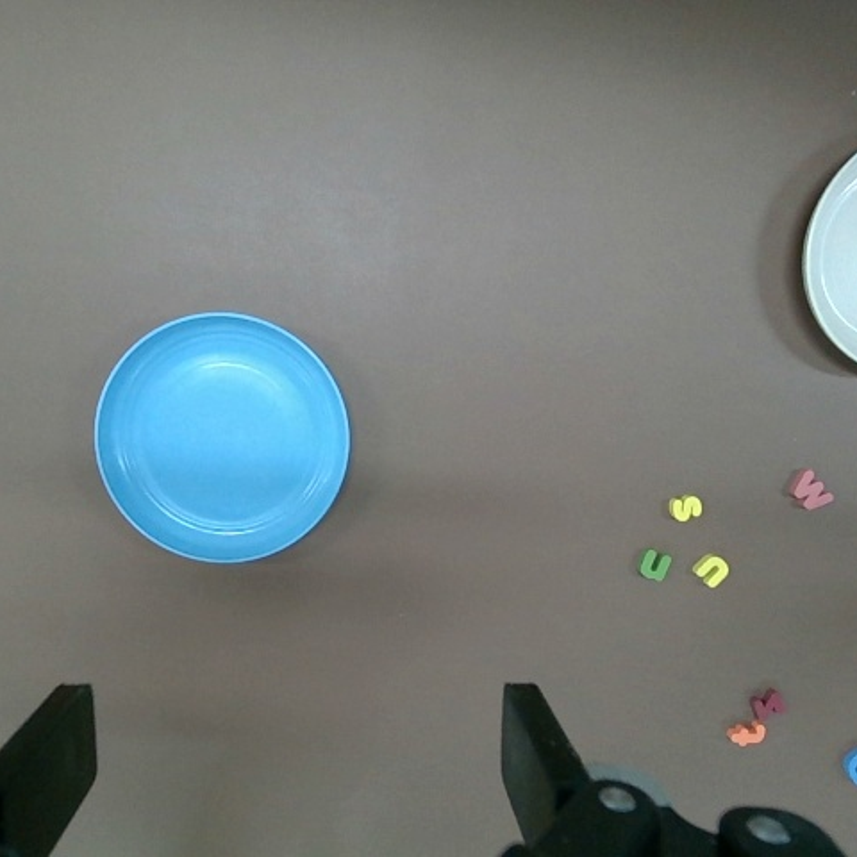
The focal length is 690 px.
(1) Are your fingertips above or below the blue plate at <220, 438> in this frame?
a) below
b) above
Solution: a
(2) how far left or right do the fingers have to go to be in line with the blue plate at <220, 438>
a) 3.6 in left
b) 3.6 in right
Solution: a
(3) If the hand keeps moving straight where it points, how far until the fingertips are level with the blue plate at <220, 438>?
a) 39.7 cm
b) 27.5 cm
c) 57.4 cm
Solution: a
